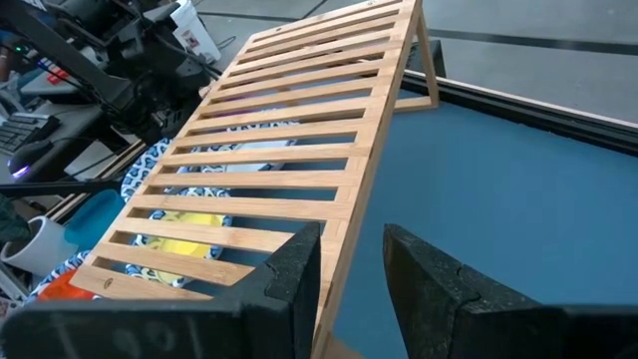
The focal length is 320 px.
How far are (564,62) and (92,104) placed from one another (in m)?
2.017

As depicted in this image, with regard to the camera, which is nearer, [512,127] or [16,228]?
[512,127]

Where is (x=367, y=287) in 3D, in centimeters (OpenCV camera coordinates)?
(4.9, 11.9, 36.4)

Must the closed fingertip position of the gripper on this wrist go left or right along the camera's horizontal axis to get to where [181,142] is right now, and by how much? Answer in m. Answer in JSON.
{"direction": "left", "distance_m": 0.170}

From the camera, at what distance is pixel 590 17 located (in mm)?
1619

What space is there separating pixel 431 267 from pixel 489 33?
2197 millimetres

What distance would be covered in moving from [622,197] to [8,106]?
83.22 inches

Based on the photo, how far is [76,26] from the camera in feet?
1.503

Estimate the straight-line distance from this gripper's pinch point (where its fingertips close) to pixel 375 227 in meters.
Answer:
0.303

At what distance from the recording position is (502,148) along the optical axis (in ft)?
1.282

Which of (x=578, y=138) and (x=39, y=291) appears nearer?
(x=578, y=138)

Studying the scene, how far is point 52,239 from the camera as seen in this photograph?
0.670 meters

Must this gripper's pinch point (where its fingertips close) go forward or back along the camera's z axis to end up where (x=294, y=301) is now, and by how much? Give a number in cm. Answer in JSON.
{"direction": "back", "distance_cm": 5.0}

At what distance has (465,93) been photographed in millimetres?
445

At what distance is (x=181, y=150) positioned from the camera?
1.230 feet

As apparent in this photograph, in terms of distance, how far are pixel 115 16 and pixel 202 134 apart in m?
0.291

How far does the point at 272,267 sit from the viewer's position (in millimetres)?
72

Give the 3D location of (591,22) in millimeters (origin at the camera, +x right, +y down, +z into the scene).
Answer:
(1336, -797, 1597)

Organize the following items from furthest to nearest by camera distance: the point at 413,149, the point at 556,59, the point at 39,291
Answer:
the point at 556,59 → the point at 39,291 → the point at 413,149

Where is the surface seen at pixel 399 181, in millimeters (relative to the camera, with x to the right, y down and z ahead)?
(100, 0, 429)

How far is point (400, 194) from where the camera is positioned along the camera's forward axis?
414mm

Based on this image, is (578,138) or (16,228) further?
(16,228)

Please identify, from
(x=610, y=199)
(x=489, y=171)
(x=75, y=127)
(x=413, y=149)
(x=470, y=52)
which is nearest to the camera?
(x=610, y=199)

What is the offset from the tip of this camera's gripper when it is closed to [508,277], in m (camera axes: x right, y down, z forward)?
(0.166, 0.073, 0.197)

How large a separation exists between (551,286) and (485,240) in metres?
0.067

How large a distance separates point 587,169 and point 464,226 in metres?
0.139

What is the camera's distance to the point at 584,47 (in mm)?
1512
